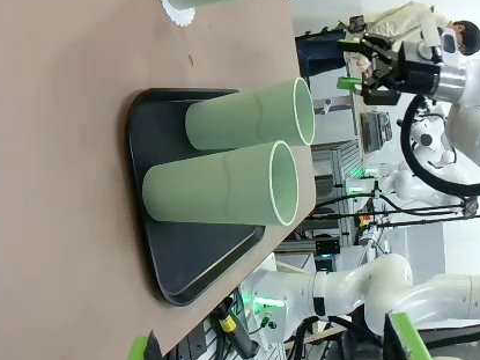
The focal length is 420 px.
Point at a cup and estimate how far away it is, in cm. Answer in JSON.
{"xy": [241, 186], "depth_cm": 38.7}
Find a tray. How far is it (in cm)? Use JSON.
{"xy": [186, 254], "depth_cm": 54.2}
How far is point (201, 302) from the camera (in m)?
0.558
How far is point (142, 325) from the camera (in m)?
0.438
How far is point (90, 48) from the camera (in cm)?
38.2
